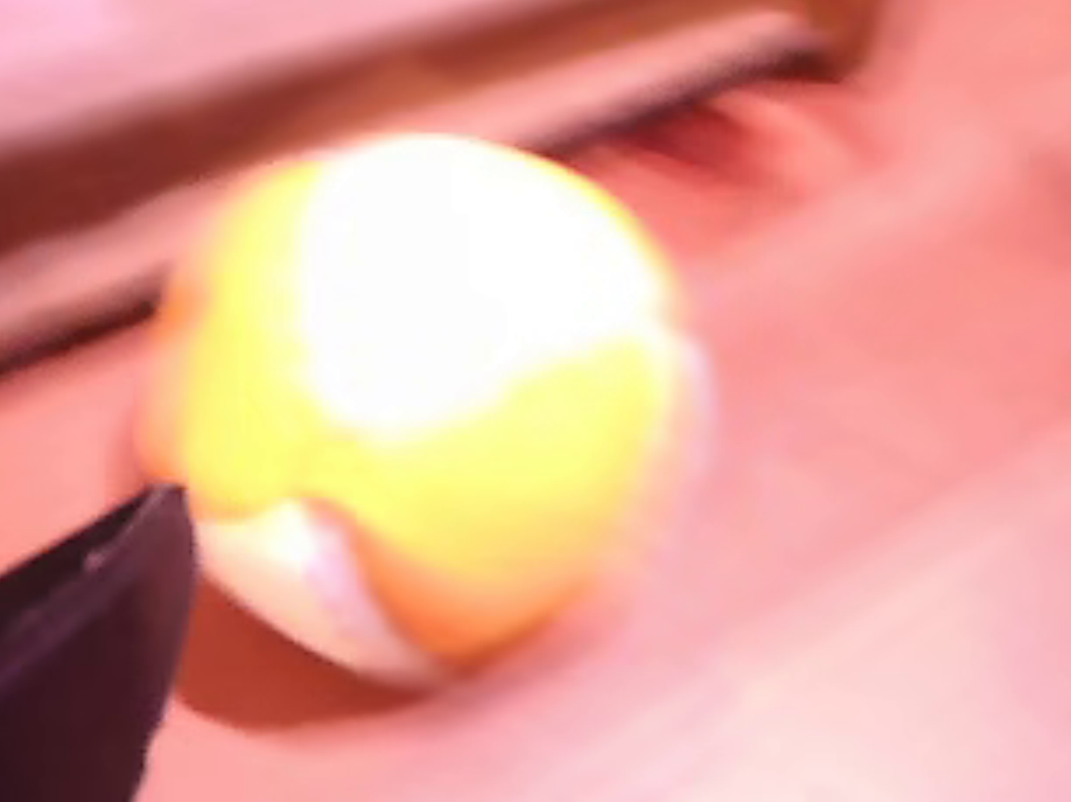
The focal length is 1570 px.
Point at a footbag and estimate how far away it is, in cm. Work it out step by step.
Position in the image: (418, 393)
Edges: (305, 159), (537, 634)
Span in pixels = √((537 - 305)² + (634 - 159)²) = 529 px
True span ≈ 5.6 cm
Depth = focal length × true span / span in pixels = 1570 × 5.6 / 529 = 16.6 cm
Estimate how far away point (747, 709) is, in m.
0.18
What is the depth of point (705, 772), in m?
0.18
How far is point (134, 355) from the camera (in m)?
0.20
